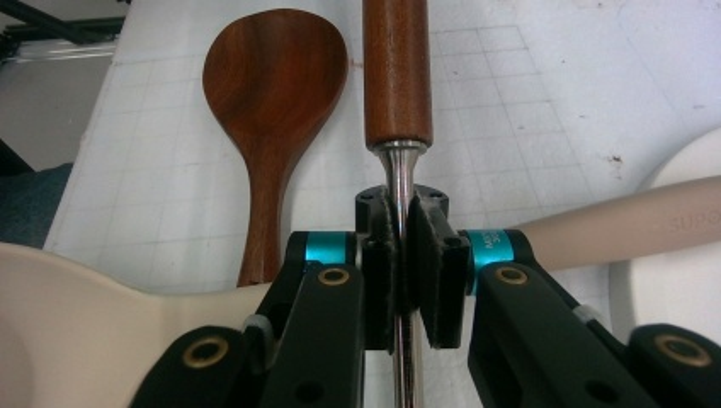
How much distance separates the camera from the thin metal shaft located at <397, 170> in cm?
9.6 cm.

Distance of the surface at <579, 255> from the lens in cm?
12.0 cm.

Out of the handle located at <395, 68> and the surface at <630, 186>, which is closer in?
The handle located at <395, 68>.

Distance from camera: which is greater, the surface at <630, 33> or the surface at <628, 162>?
The surface at <630, 33>.

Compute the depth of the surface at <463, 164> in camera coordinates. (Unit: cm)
17.1 cm.

